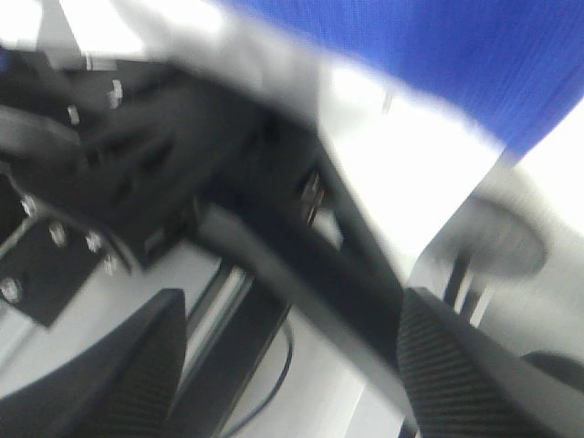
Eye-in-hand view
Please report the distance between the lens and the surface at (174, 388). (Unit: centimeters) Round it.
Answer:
Maybe 11 centimeters.
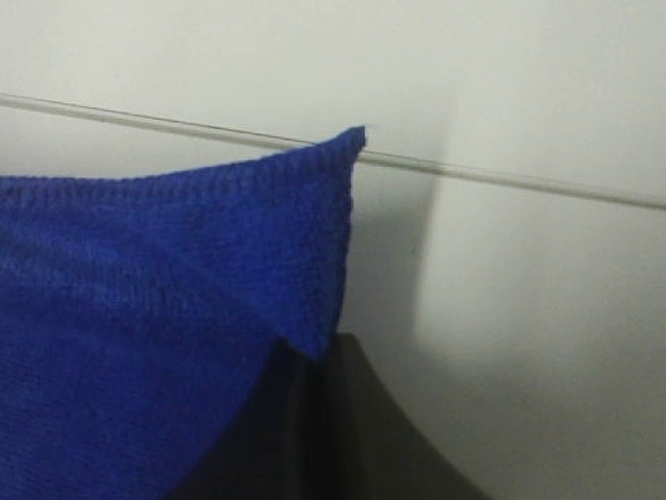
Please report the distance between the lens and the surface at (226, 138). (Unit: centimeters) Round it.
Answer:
Maybe 16 centimeters.
